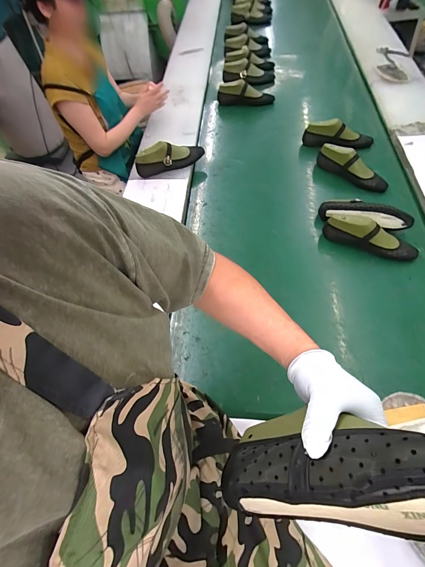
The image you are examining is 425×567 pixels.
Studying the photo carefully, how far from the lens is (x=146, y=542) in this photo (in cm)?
24.6

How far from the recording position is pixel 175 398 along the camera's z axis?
12.94 inches

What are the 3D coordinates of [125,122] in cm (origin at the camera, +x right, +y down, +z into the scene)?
(-39.4, -73.3, 129.0)

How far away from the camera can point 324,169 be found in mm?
1179

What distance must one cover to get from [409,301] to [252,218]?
56.4 cm

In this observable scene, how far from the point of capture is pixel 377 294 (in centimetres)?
84.6

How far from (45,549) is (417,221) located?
3.995 feet

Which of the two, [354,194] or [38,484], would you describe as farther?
[354,194]

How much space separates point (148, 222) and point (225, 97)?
1.545 m

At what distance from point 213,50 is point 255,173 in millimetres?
1659

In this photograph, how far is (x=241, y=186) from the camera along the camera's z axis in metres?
1.166

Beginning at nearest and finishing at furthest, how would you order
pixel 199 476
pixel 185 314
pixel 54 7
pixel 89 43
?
pixel 199 476 < pixel 185 314 < pixel 54 7 < pixel 89 43

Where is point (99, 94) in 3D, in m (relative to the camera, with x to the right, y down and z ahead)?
(-0.502, -0.840, 1.259)

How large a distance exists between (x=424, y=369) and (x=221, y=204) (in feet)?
2.762

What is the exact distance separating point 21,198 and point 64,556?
0.234 metres

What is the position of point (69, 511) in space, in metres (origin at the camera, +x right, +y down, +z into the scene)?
(-0.092, 0.146, 0.181)

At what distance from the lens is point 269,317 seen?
1.249 feet

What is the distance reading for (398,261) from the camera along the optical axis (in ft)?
2.934

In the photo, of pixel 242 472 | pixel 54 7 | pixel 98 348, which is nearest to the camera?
pixel 98 348

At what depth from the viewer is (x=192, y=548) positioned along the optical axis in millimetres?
382

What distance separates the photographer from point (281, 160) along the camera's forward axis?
125.5 cm

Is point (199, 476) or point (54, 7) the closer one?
point (199, 476)
